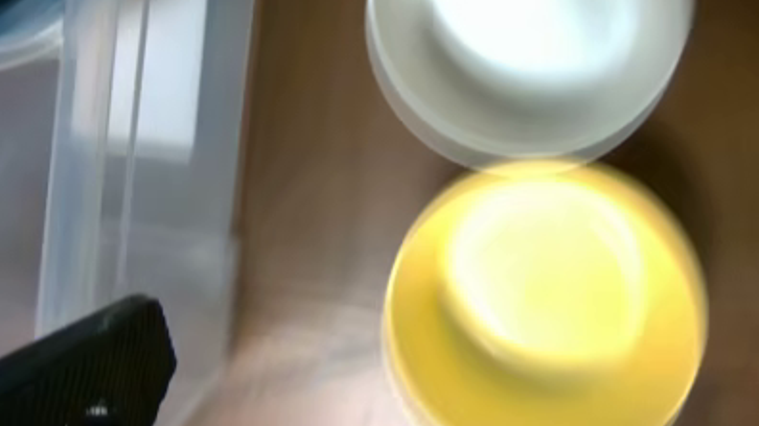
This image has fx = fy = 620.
In its own frame, the gripper should go toward the white bowl at (x=529, y=6) by 1.2 in to the right and 0.2 in up.
The remaining forward travel before the fingers are even with the white bowl at (x=529, y=6) is 7.8 in.
To grasp the yellow bowl at (x=547, y=309), the jaws have to slide right.
